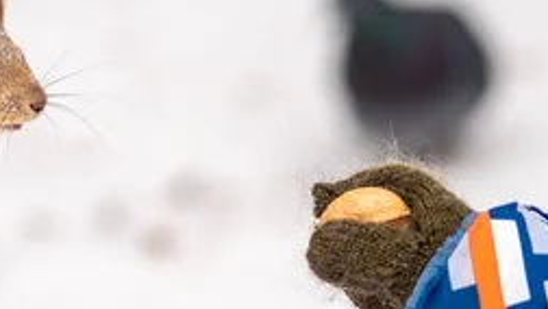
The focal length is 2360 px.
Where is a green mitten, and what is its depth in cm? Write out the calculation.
Pixel: (383, 244)
Edge pixels: (340, 288), (438, 181)
Apparent span = √((438 - 340)² + (288 - 181)²) = 145 px
Real span ≈ 7.9 cm
Distance = focal length · real span / apparent span = 2360 · 7.9 / 145 = 128.6 cm
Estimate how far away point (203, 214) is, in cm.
209.9
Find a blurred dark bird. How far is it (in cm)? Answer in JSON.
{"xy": [409, 70], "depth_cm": 212.0}
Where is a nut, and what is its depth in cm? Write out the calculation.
Pixel: (368, 207)
Edge pixels: (327, 207), (409, 209)
Apparent span = √((409 - 327)² + (209 - 207)²) = 82 px
Real span ≈ 4.6 cm
Distance = focal length · real span / apparent span = 2360 · 4.6 / 82 = 132.4 cm
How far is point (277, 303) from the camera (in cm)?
203.8
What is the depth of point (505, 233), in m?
1.246
